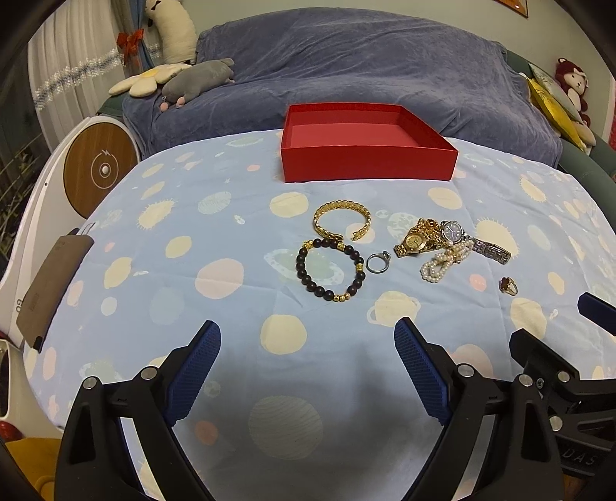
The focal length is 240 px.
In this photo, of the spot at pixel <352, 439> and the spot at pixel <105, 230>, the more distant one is the spot at pixel <105, 230>.
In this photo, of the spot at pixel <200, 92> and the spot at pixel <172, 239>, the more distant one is the spot at pixel <200, 92>.
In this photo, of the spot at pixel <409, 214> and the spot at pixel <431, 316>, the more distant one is the spot at pixel <409, 214>.
